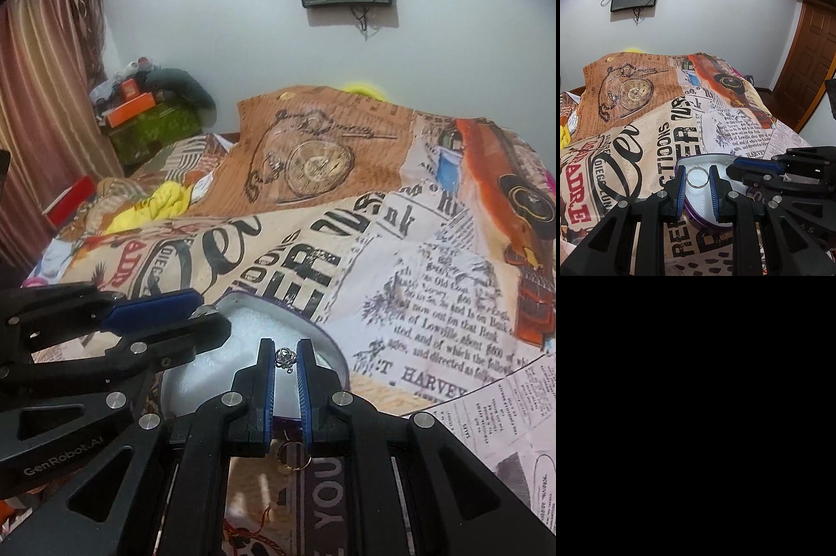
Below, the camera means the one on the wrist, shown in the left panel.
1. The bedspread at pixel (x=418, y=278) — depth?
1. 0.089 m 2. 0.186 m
2
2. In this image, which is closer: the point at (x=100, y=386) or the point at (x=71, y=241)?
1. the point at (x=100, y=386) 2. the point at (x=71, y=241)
1
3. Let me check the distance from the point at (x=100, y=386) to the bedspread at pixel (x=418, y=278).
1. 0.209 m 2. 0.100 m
1
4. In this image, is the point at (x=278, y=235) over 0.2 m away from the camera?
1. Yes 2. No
1
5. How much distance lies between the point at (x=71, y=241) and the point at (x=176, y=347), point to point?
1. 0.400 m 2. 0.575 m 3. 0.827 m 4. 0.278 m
3
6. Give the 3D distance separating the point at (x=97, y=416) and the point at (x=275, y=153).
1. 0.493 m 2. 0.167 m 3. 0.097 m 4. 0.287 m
1
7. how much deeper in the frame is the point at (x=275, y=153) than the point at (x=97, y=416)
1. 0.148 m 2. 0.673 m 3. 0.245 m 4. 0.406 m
4
